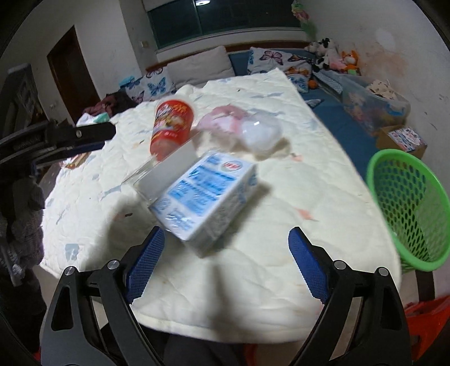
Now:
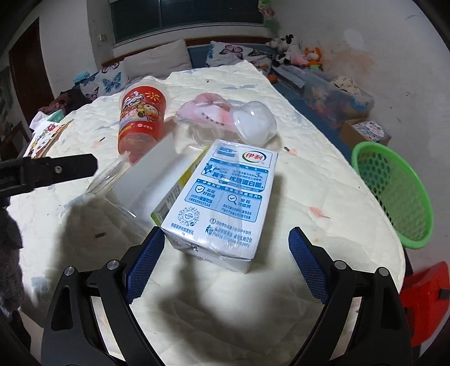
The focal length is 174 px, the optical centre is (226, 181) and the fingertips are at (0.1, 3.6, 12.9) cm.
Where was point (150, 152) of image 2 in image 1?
[172, 155]
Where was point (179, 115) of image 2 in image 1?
[200, 125]
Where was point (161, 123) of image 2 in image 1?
[186, 131]
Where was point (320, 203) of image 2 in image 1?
[310, 207]
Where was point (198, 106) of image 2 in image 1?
[215, 118]
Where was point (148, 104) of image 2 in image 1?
[175, 116]
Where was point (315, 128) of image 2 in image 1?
[328, 135]
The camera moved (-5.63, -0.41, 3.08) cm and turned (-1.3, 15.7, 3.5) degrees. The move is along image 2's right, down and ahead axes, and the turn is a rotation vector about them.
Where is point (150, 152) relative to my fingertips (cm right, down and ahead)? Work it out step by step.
Same point in image 1: (172, 155)
Lens distortion: small
With the camera's turn undone = (172, 155) rotated by (1.3, -15.7, -3.5) degrees = (111, 152)
Shift in x = 111 - 150 = -39 px
Pixels from centre = 111 - 226 = -115 px
Depth = (focal length * move right - pixels from centre * move ahead) / shift = (174 * (-5.63) - (-115) * 3.08) / (-39) = (-979.62 - (-354.2)) / (-39) = -625.42 / (-39) = 16.0 cm
Right of the camera ≈ -7.6 cm
Down from the camera ≈ -2.9 cm
Offset = (right, down, depth) - fingertips = (-7.6, -2.9, 16.0) - (0.1, 3.6, 12.9) = (-7.7, -6.5, 3.1) cm
Would closing now pinch that exact spot? no
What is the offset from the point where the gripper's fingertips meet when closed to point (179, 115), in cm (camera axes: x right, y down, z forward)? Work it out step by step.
Same point in image 1: (200, 125)
Lens distortion: small
With the camera's turn undone = (200, 125) rotated by (1.3, -15.7, -3.5) degrees = (143, 119)
Shift in x = 143 - 179 = -36 px
Pixels from centre = 143 - 226 = -83 px
Depth = (focal length * move right - pixels from centre * move ahead) / shift = (174 * (-5.63) - (-83) * 3.08) / (-36) = (-979.62 - (-255.64)) / (-36) = -723.98 / (-36) = 20.1 cm
Right of the camera ≈ -5.9 cm
Down from the camera ≈ -8.3 cm
Offset = (right, down, depth) - fingertips = (-5.9, -8.3, 20.1) - (0.1, 3.6, 12.9) = (-6.0, -11.9, 7.2) cm
Would closing now pinch that exact spot? no
